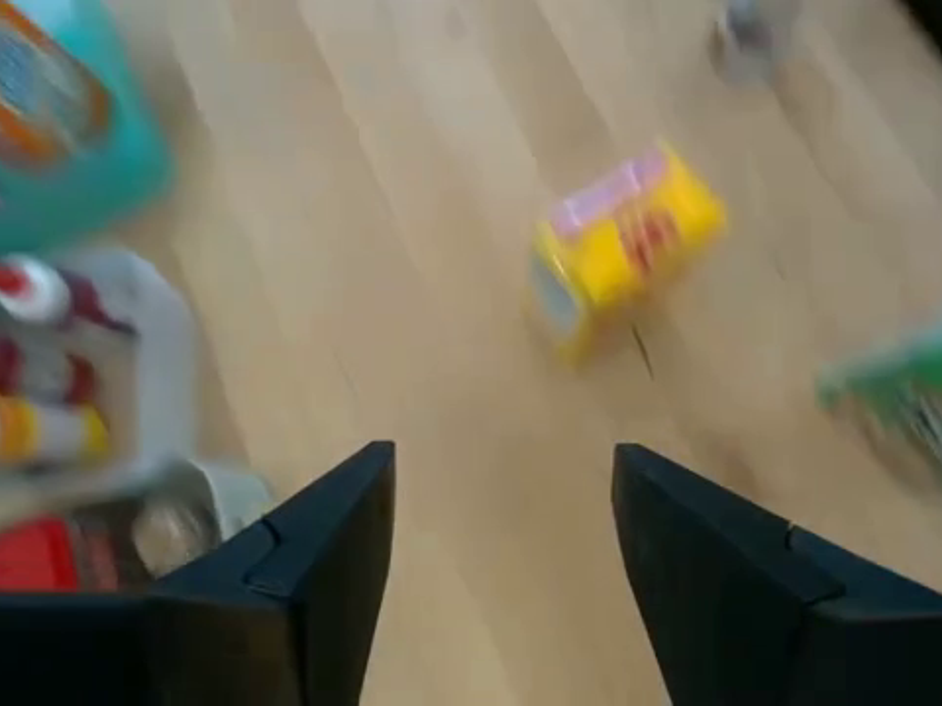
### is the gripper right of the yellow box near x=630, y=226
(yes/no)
no

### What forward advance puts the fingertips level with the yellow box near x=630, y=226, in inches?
6.0 in

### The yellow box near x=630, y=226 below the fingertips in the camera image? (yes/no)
no

